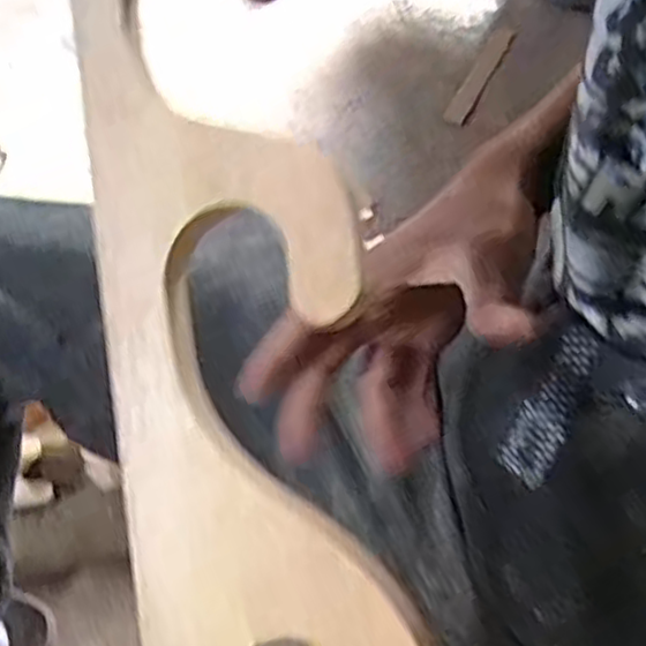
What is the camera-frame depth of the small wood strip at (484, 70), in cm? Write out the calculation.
Edges: (508, 27), (451, 124)
Real size across the line of sight ≈ 19.3 cm
Size in the image = sqrt((508 - 451)^2 + (124 - 27)^2) = 113 px
Focal length ≈ 810 px
Depth = focal length * real size / size in the image = 810 * 19.3 / 113 = 138.3 cm
